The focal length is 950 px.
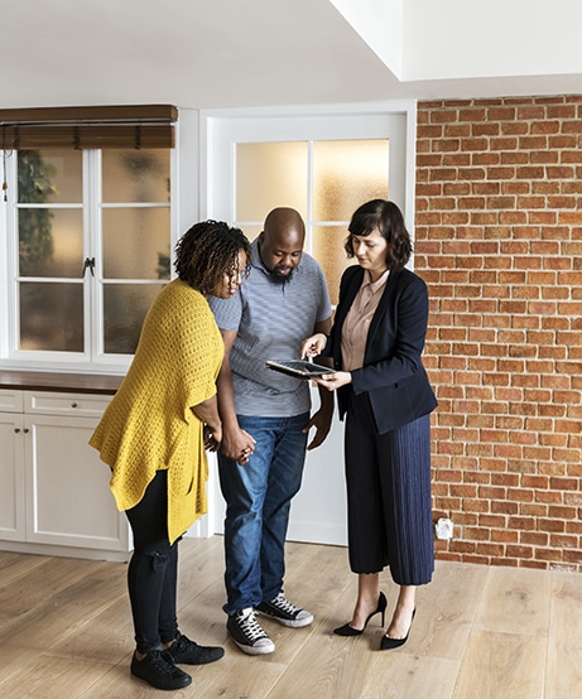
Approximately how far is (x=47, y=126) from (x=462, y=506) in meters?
2.87

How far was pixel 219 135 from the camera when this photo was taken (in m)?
4.88

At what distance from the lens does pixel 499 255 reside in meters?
4.43

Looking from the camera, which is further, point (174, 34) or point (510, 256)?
point (510, 256)

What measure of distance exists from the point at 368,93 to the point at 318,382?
1743 millimetres

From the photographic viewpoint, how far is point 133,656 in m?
3.29

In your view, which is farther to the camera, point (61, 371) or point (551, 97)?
point (61, 371)

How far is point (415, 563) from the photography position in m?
3.44

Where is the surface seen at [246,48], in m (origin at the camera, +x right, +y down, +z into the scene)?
(-0.16, -1.12, 3.50)

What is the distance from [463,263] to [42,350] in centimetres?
234

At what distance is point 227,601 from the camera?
3.79 m

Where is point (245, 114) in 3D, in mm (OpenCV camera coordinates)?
(-229, -1187, 4762)

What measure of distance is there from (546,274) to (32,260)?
2733 mm

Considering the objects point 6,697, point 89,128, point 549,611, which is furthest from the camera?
point 89,128

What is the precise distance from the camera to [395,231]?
131 inches

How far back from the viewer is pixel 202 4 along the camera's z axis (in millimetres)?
2903

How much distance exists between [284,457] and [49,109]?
241cm

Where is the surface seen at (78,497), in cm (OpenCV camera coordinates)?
(-100, 70, 448)

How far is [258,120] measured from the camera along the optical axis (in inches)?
189

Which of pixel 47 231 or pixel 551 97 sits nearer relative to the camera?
pixel 551 97

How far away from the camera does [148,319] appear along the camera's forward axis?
3.01 meters

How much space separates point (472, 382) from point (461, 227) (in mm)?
735

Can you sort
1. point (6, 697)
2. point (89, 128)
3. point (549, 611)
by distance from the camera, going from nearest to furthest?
point (6, 697)
point (549, 611)
point (89, 128)
